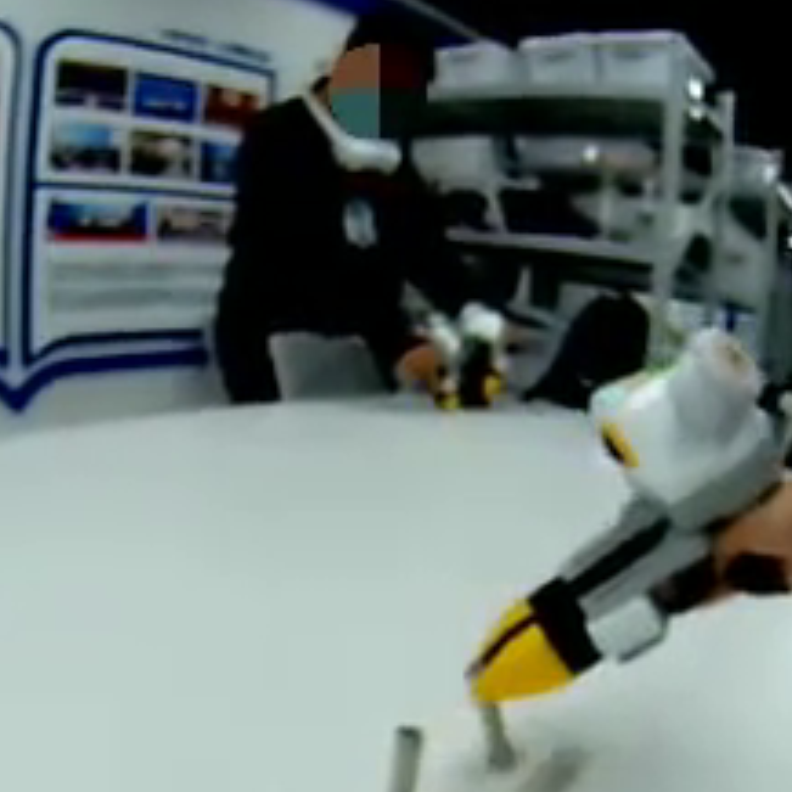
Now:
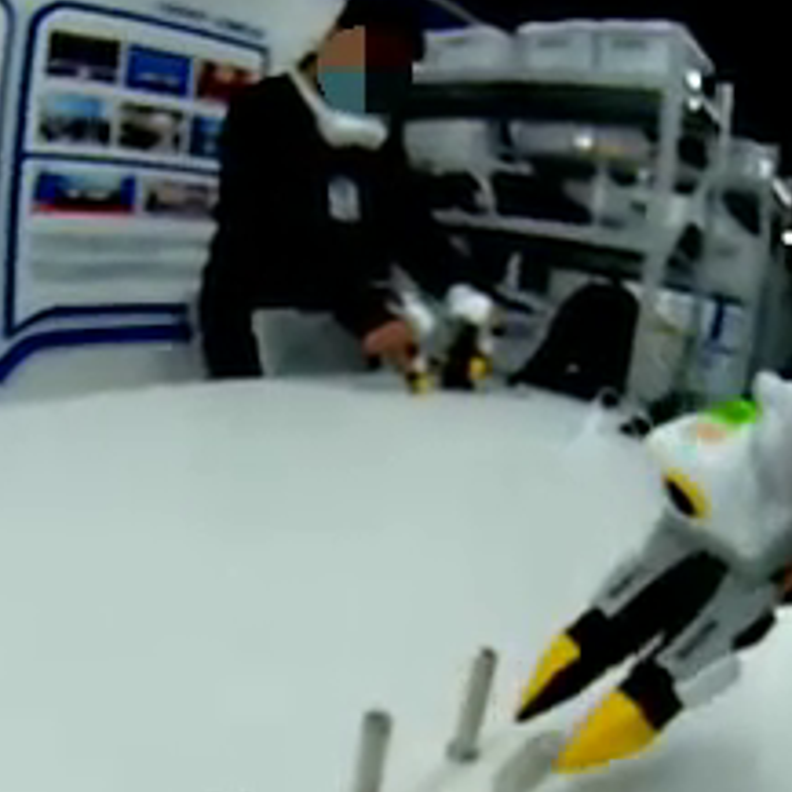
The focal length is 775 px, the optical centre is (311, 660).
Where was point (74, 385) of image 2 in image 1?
[95, 412]
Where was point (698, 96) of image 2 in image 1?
[701, 105]
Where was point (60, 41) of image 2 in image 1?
[67, 70]
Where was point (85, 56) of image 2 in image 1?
[93, 84]
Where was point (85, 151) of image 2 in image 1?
[96, 179]
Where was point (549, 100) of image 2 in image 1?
[554, 114]
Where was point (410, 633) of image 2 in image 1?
[435, 651]
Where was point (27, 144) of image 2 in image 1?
[38, 173]
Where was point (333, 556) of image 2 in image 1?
[358, 578]
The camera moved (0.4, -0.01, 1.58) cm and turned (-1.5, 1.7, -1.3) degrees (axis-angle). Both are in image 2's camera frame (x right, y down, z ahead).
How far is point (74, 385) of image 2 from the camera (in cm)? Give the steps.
In image 1: (95, 412)
Lens distortion: too large to triangulate
Depth by eye ≈ 233.4 cm
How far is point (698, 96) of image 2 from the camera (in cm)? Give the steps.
In image 1: (701, 105)
Lens distortion: too large to triangulate
Depth by eye ≈ 176.4 cm
